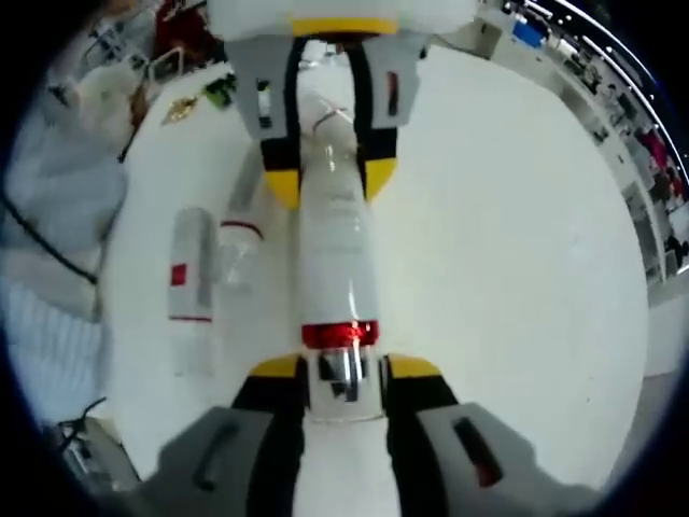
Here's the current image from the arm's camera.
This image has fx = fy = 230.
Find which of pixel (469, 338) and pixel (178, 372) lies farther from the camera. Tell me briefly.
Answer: Of the pair pixel (469, 338) and pixel (178, 372), the one farther out is pixel (469, 338).
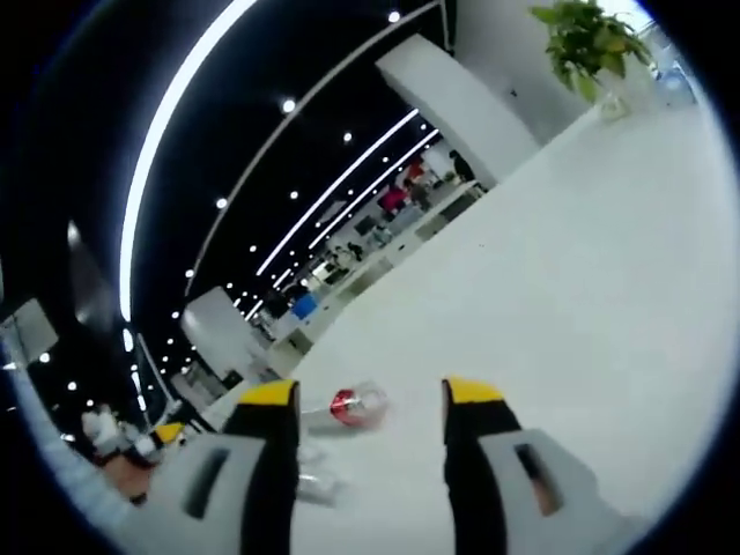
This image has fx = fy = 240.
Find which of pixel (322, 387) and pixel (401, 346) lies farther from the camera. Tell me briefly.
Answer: Of the pair pixel (322, 387) and pixel (401, 346), the one farther out is pixel (322, 387).
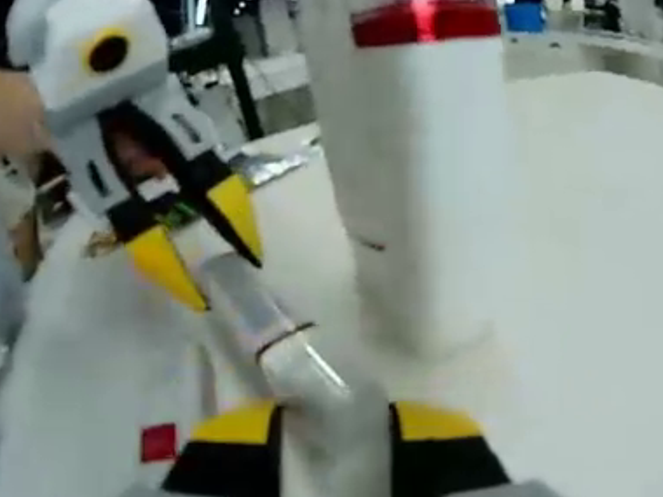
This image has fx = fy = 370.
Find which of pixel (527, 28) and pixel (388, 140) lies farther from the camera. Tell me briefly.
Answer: Of the pair pixel (527, 28) and pixel (388, 140), the one farther out is pixel (527, 28).
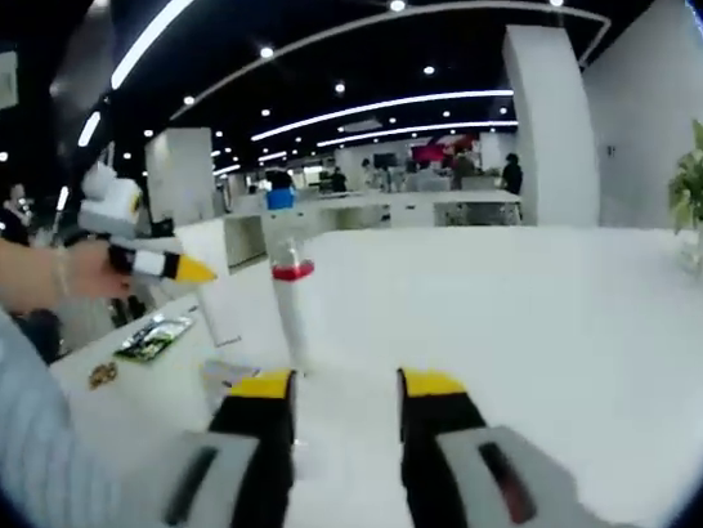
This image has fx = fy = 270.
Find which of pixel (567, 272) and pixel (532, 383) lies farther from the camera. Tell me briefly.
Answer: Of the pair pixel (567, 272) and pixel (532, 383), the one farther out is pixel (567, 272).
